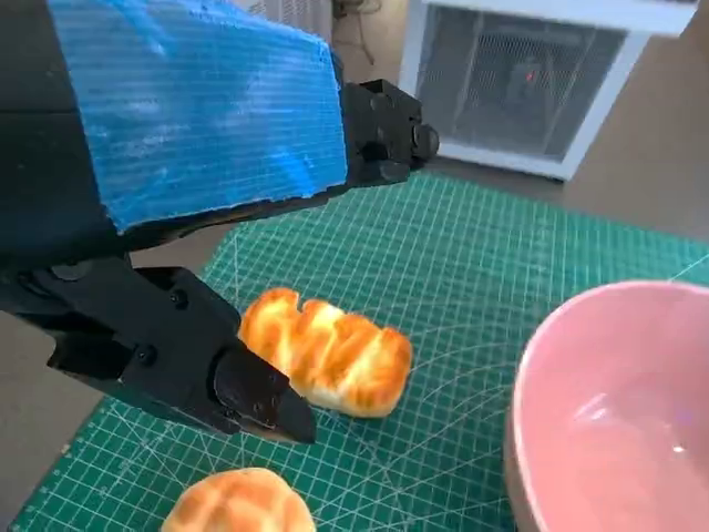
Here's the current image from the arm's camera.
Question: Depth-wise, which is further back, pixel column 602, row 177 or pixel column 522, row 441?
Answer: Pixel column 602, row 177

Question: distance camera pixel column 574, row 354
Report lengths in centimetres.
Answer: ~24.3 centimetres

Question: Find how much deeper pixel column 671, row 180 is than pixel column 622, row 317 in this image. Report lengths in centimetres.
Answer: ~126.9 centimetres

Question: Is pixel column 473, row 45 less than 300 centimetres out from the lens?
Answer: Yes

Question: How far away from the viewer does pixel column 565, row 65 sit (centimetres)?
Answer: ~114.0 centimetres

